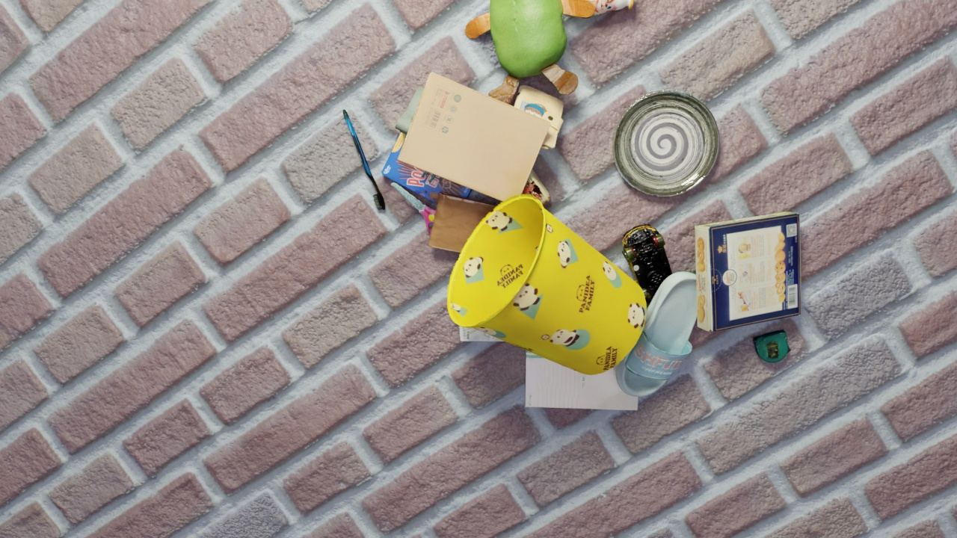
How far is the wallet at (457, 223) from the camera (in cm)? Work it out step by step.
Edge pixels: (438, 195), (494, 207)
True span parallel to the image plane ≈ 10.0 cm
Apparent span = √((494 - 438)² + (207 - 195)²) = 57 px
Focal length ≈ 690 px
Depth = focal length · true span / apparent span = 690 · 10.0 / 57 = 121.1 cm
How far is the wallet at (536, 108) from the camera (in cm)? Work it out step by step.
Edge pixels: (543, 91), (543, 147)
True span parallel to the image plane ≈ 9.3 cm
Apparent span = 147 - 91 = 56 px
Depth = focal length · true span / apparent span = 690 · 9.3 / 56 = 114.6 cm
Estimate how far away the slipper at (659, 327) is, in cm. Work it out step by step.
Edge pixels: (695, 274), (631, 395)
True span parallel to the image plane ≈ 24.0 cm
Apparent span = √((695 - 631)² + (395 - 274)²) = 137 px
Depth = focal length · true span / apparent span = 690 · 24.0 / 137 = 120.9 cm
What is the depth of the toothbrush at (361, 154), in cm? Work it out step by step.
Edge pixels: (345, 109), (383, 211)
True span parallel to the image plane ≈ 19.4 cm
Apparent span = √((383 - 345)² + (211 - 109)²) = 109 px
Depth = focal length · true span / apparent span = 690 · 19.4 / 109 = 122.8 cm
